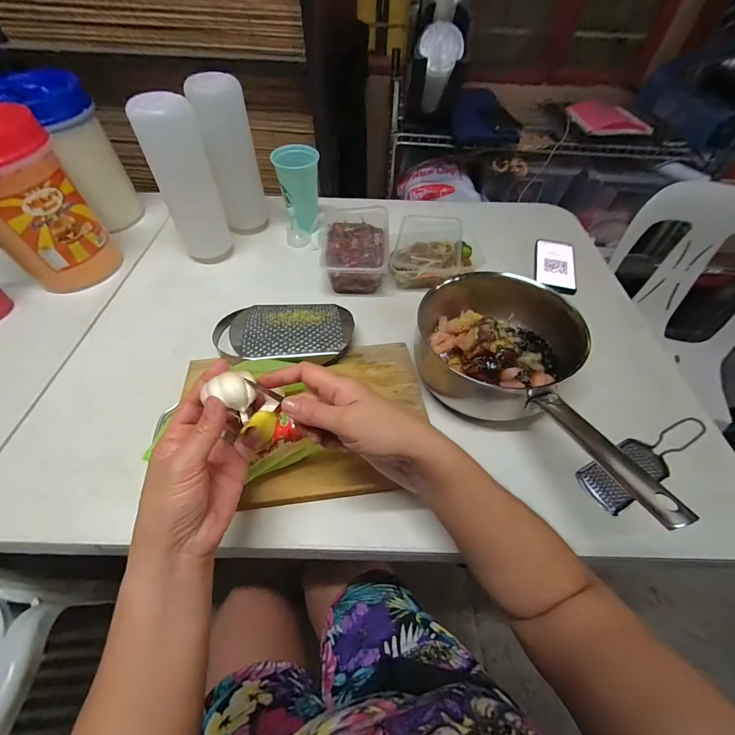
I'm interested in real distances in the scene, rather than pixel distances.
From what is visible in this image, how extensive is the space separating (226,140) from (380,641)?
807mm

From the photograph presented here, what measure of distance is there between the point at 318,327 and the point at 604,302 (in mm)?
497

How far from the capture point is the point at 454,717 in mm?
243

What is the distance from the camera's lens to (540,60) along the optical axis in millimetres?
1044

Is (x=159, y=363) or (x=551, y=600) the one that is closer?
(x=551, y=600)

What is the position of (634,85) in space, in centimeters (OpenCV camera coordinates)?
(84.5, -89.1, 107.7)

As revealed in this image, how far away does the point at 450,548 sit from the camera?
345 millimetres

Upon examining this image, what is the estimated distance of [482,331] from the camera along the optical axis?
1.466ft

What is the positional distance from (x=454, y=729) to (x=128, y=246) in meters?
0.824

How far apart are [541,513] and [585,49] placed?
1510mm

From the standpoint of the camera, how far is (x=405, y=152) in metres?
1.104

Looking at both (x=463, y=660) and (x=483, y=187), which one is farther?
(x=483, y=187)

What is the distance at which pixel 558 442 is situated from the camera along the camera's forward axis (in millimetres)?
430

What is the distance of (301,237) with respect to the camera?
0.690 meters

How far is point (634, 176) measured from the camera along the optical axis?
97.5cm

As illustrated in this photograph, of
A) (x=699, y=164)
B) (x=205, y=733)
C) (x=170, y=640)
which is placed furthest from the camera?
(x=699, y=164)

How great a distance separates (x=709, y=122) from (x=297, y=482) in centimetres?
132.5

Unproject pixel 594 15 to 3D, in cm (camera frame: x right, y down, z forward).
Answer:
(70.0, -108.5, 105.0)

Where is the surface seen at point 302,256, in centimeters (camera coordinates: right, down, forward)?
(-13.0, -22.2, 68.3)

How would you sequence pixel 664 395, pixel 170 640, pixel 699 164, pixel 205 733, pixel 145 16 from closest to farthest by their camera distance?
pixel 170 640
pixel 205 733
pixel 664 395
pixel 145 16
pixel 699 164

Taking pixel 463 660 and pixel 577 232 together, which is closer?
pixel 463 660

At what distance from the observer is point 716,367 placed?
0.871 metres

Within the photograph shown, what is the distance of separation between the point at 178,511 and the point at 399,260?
0.505m
